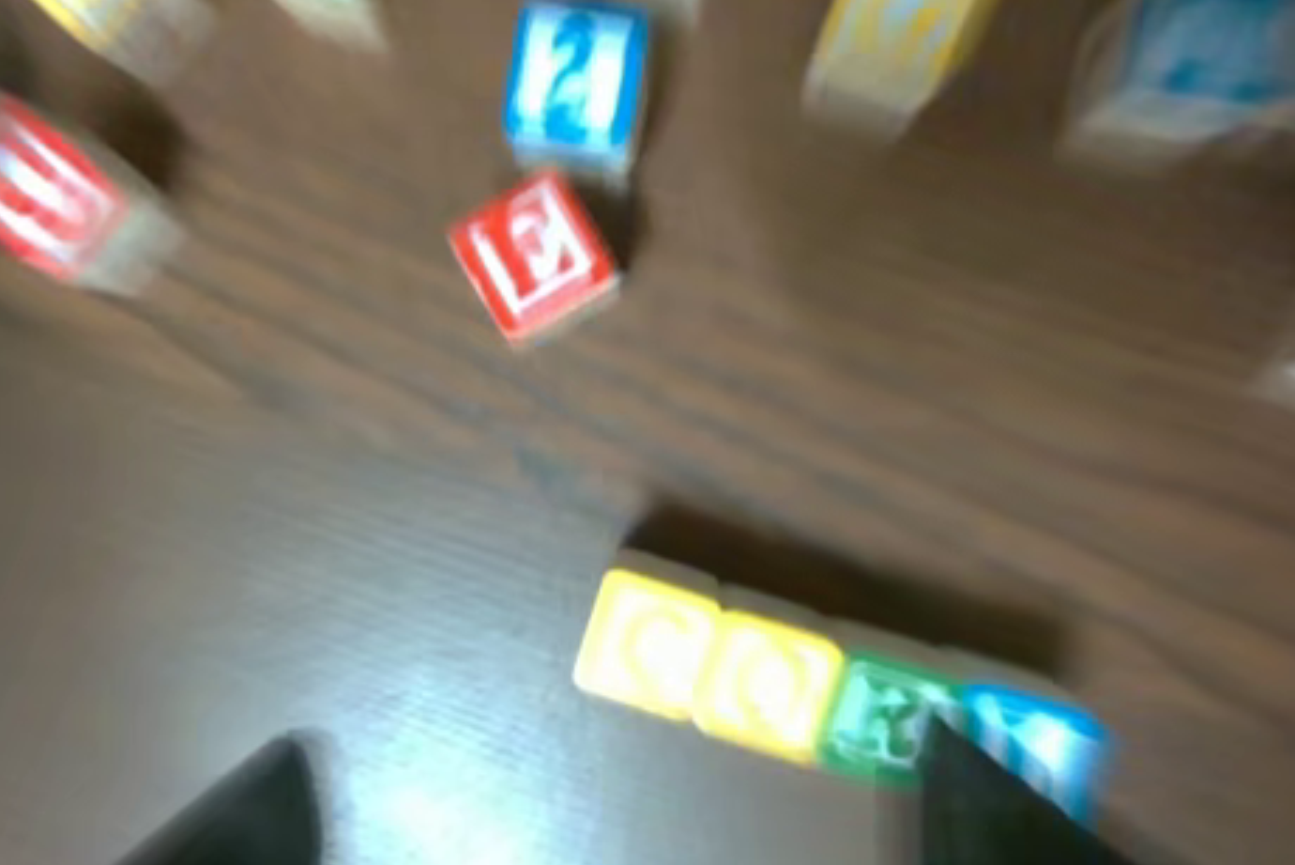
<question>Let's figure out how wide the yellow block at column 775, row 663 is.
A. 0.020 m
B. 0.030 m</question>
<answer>B</answer>
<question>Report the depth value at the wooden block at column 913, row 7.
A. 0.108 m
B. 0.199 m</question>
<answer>B</answer>
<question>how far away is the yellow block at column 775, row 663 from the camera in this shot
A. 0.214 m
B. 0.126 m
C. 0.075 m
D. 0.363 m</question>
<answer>A</answer>
